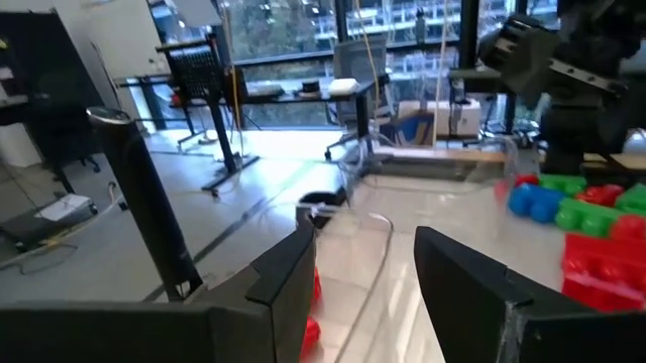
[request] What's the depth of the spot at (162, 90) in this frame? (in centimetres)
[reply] 374
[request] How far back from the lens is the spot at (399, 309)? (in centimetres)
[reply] 38
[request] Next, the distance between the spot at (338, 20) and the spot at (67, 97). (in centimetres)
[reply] 282
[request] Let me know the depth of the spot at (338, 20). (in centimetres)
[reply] 303
